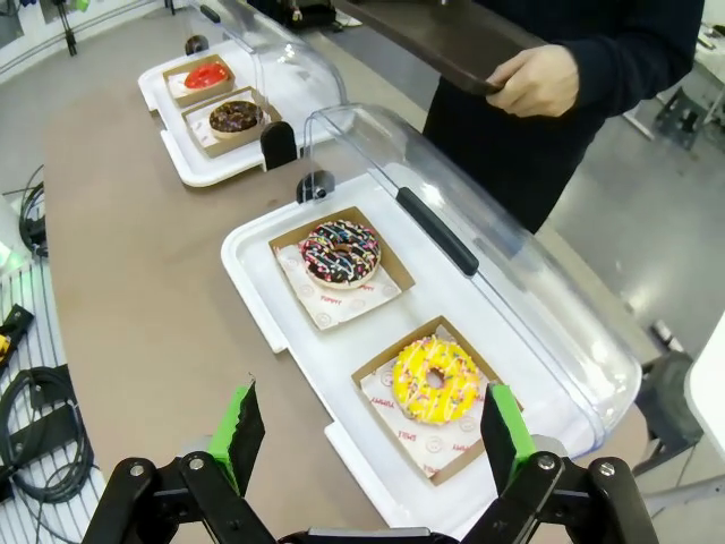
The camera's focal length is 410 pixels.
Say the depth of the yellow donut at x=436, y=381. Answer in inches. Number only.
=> 16.4
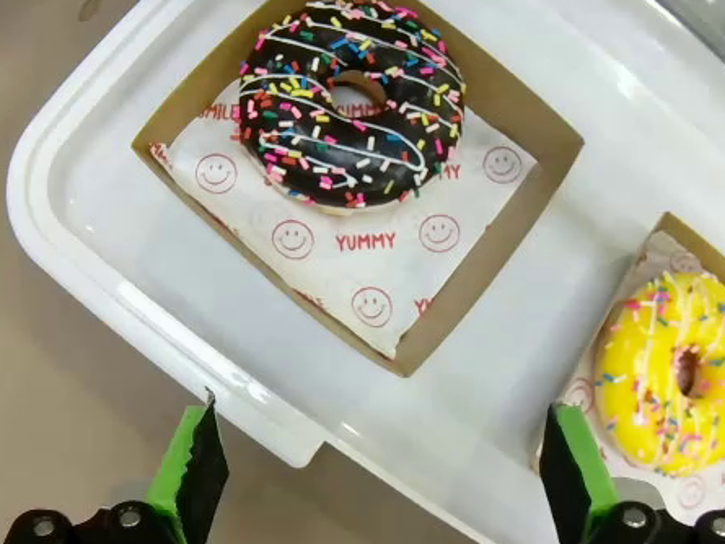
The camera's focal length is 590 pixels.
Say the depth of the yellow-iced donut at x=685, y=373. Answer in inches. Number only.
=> 9.6
